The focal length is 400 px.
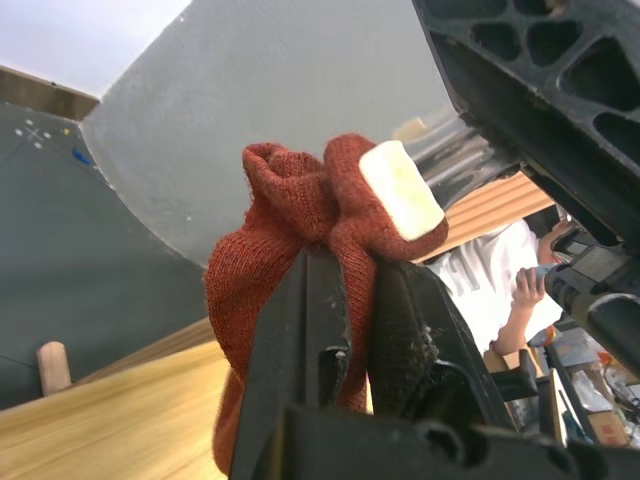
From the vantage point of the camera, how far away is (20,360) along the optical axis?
0.689 metres

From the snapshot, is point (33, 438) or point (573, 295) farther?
point (33, 438)

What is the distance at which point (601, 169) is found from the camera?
0.233 ft

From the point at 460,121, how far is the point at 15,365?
2.797 feet

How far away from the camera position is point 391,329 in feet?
0.241

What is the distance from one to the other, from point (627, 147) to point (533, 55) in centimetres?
2.3

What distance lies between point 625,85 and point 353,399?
0.076 m

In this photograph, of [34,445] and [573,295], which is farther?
[34,445]

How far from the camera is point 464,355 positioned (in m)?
0.062

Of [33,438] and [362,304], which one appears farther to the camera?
[33,438]

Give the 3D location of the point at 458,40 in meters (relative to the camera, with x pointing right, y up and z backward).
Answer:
(0.026, 0.037, -0.072)

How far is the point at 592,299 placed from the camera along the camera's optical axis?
3.88 inches

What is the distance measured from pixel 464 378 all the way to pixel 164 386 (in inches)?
9.98

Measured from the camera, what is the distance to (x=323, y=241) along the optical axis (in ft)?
0.293

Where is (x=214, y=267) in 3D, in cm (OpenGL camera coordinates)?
(-2.7, -0.7, -10.2)

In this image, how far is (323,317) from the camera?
0.219 ft

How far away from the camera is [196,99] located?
85.0cm
